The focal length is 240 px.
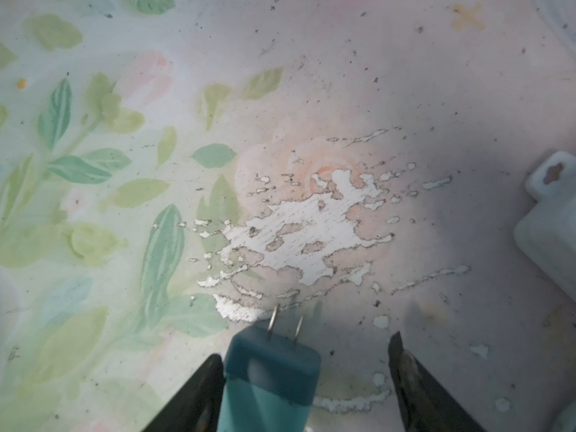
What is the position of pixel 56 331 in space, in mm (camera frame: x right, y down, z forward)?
(-131, 61, 144)

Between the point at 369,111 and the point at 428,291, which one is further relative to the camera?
the point at 369,111

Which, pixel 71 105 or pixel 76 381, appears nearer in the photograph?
pixel 76 381

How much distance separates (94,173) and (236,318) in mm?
125

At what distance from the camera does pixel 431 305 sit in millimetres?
117

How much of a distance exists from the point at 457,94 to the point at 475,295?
10.7cm

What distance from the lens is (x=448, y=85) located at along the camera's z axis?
0.462 ft

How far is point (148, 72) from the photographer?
17.3cm

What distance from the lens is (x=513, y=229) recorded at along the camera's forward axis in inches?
4.69

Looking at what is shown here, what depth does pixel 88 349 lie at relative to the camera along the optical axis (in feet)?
0.46

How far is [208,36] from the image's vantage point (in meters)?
0.17

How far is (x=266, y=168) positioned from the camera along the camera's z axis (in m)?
0.15

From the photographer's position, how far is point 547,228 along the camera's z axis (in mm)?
98

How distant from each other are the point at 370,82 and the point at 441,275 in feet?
0.37

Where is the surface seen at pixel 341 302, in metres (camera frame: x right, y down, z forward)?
(0.028, 0.042, 0.124)

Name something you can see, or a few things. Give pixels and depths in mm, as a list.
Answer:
- teal plug (271, 373): 97 mm

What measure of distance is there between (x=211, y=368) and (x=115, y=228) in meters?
0.11

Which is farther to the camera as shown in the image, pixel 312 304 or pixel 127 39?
pixel 127 39
